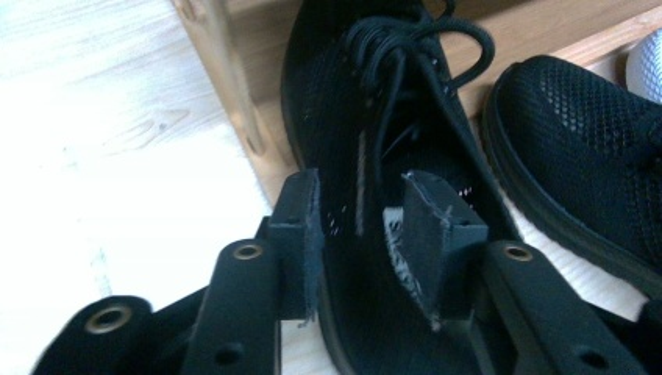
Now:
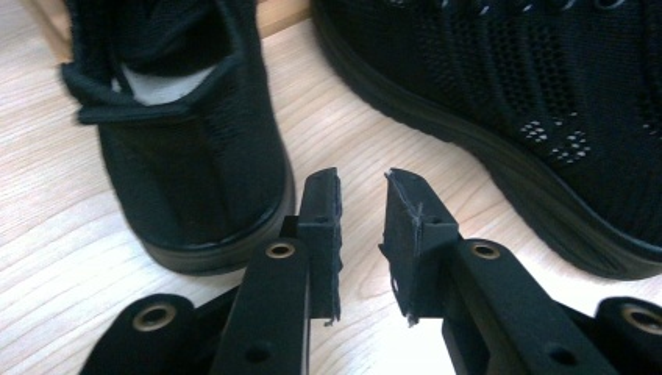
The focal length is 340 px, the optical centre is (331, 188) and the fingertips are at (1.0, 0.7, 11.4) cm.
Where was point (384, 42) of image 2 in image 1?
[577, 183]
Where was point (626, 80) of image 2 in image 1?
out of view
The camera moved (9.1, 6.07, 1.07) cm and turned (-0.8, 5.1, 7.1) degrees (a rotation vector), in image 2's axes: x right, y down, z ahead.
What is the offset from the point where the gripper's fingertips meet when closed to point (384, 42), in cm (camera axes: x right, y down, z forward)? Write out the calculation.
Match in image 1: (577, 183)
Lens distortion: small
Corrected for the turn = (577, 183) rotated by (0.8, -5.1, -7.1) degrees = (531, 152)
Shift in x = 531 - 384 = 147 px
Pixels from centre = 531 - 331 = 200 px
Depth = (focal length · move right - pixels from centre · move ahead) / shift = (340 · 9.1 - 200 · 1.07) / 147 = (3094 - 214) / 147 = 2880 / 147 = 19.6 cm
Right of the camera = (x - centre x) · depth / focal length = (384 - 331) · 19.6 / 340 = 3.1 cm
Down from the camera = (y - centre y) · depth / focal length = (42 - 188) · 19.6 / 340 = -8.4 cm
From the fingertips = (right, down, depth) - fingertips = (3.1, -8.4, 19.6) - (1.0, 0.7, 11.4) = (2.1, -9.1, 8.2) cm
Between the fingers? no
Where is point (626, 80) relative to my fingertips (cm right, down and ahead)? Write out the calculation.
Match in image 1: out of view, so can't triangulate
Estimated depth ≈ 13.3 cm
Right of the camera ≈ 11.7 cm
Down from the camera ≈ -4.3 cm
From the fingertips = (right, down, depth) - fingertips = (11.7, -4.3, 13.3) - (1.0, 0.7, 11.4) = (10.7, -5.0, 1.9) cm
Between the fingers? no
